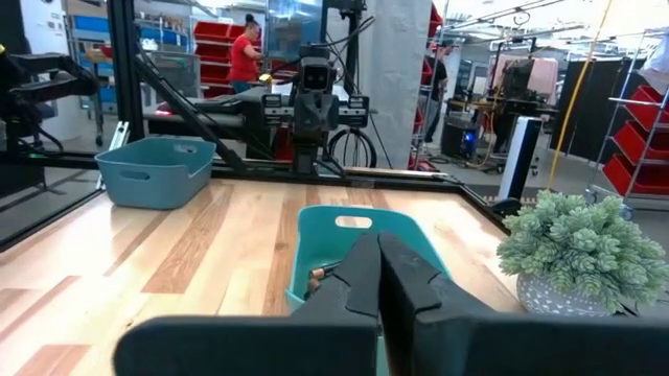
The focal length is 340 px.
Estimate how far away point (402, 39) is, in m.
2.264
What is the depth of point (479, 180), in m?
4.099
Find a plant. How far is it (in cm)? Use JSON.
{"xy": [572, 244], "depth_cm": 32.8}
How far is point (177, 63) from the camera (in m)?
3.963
